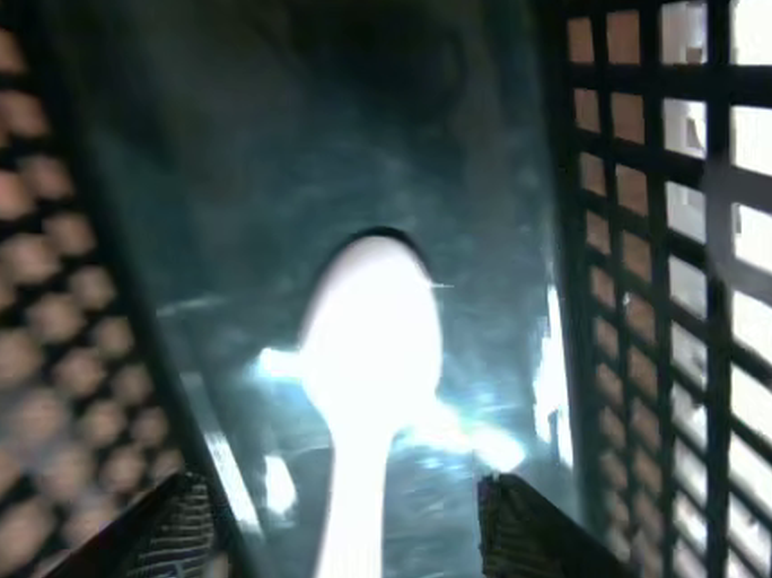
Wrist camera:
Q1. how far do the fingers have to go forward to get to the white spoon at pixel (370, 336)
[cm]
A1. about 6.0cm

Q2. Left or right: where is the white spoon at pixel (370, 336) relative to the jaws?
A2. right

